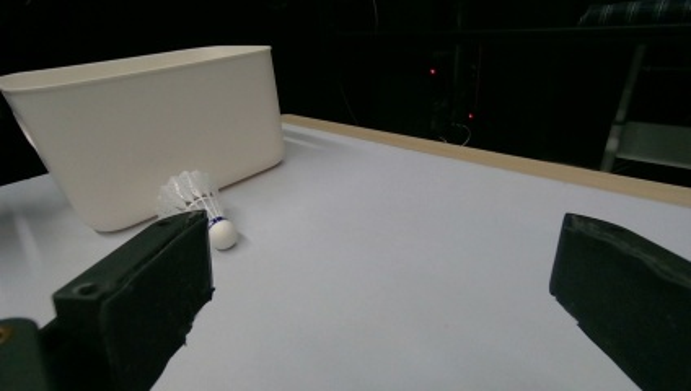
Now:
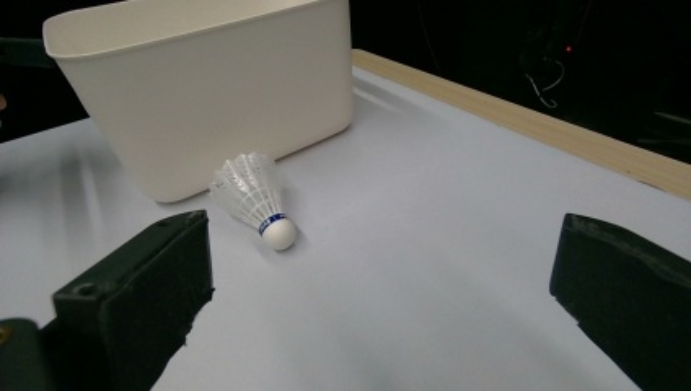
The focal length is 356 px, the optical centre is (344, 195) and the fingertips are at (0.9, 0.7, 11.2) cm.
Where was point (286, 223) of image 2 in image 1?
[227, 224]
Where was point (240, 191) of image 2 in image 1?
[184, 200]
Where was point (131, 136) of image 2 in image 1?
[78, 160]
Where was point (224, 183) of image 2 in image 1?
[168, 195]
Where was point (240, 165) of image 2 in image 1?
[184, 180]
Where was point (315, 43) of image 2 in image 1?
[245, 87]
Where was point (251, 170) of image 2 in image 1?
[194, 183]
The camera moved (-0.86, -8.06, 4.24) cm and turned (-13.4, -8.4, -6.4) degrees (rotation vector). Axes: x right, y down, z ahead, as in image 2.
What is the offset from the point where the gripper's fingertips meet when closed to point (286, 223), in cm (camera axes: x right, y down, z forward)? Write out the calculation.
Match in image 1: (227, 224)
Lens distortion: small
Corrected for the turn = (227, 224) rotated by (13.4, 8.4, 6.4) degrees = (284, 131)
Parallax in y = 131 - 223 = -92 px
Pixels from centre = 131 - 195 = -64 px
Depth = (focal length × move down - pixels from centre × move ahead) / parallax = (356 × (-8.06) - (-64) × 4.24) / (-92) = (-2869.36 - (-271.36)) / (-92) = -2598 / (-92) = 28.2 cm
Right of the camera = (x - centre x) × depth / focal length = (286 - 344) × 28.2 / 356 = -4.6 cm
Down from the camera = (y - centre y) × depth / focal length = (223 - 195) × 28.2 / 356 = 2.2 cm
From the fingertips = (right, down, depth) - fingertips = (-4.6, 2.2, 28.2) - (0.9, 0.7, 11.2) = (-5.5, 1.5, 17.0) cm
Between the fingers? no
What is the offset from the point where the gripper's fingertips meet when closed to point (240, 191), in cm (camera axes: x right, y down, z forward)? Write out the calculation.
Match in image 1: (184, 200)
Lens distortion: small
Corrected for the turn = (184, 200) rotated by (13.4, 8.4, 6.4) degrees = (245, 103)
Parallax in y = 103 - 191 = -88 px
Pixels from centre = 103 - 195 = -92 px
Depth = (focal length × move down - pixels from centre × move ahead) / parallax = (356 × (-8.06) - (-92) × 4.24) / (-88) = (-2869.36 - (-390.08)) / (-88) = -2479.28 / (-88) = 28.2 cm
Right of the camera = (x - centre x) × depth / focal length = (240 - 344) × 28.2 / 356 = -8.2 cm
Down from the camera = (y - centre y) × depth / focal length = (191 - 195) × 28.2 / 356 = -0.3 cm
From the fingertips = (right, down, depth) - fingertips = (-8.2, -0.3, 28.2) - (0.9, 0.7, 11.2) = (-9.1, -1.0, 17.0) cm
Between the fingers? no
